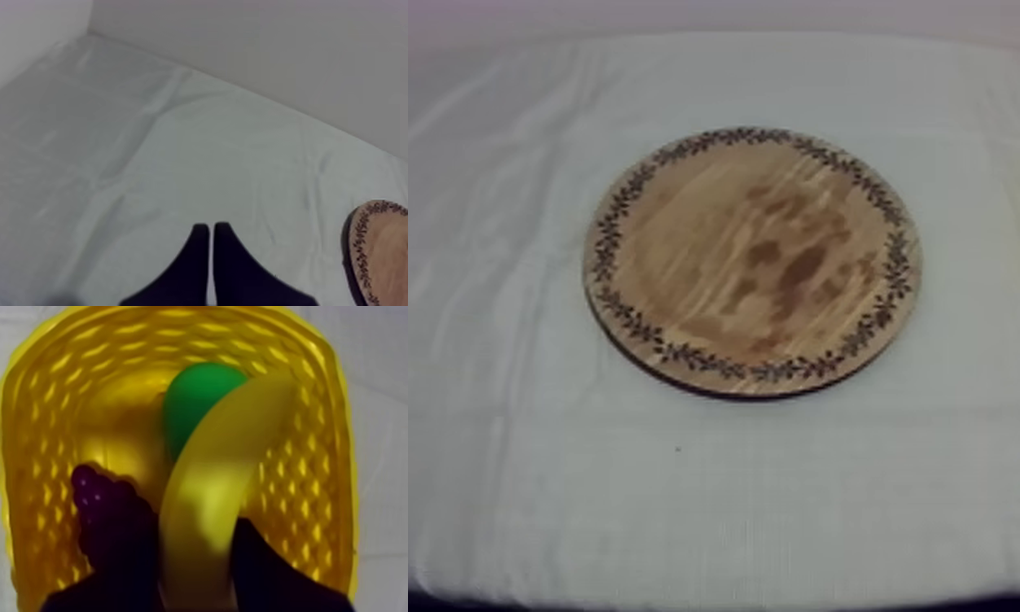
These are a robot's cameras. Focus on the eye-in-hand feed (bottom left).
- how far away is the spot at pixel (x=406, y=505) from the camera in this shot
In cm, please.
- 28.7 centimeters, roughly.
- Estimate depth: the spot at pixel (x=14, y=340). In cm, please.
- Roughly 21.7 centimeters from the viewpoint.
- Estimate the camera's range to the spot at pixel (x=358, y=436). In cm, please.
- I'd say 27.7 centimeters.
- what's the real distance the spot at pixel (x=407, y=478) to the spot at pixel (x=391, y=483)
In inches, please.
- Around 1.1 inches.
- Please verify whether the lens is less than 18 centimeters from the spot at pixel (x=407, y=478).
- No
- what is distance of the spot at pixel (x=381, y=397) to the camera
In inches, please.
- Maybe 11.3 inches.
